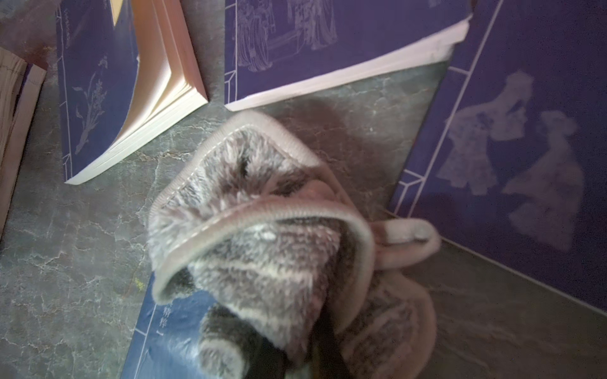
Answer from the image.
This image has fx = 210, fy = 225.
camera-to-point <333, 15> distance:
0.119m.
camera-to-point <511, 85> distance:
0.093m.
camera-to-point <223, 13> distance:
0.162m.
camera-to-point <286, 177> distance:
0.081m.
camera-to-point <540, 282> distance:
0.081m.
camera-to-point <89, 267> distance:
0.159m.
point <474, 311> distance from lens:
0.092m.
spatial distance point <474, 311> to point <511, 85>:
0.093m.
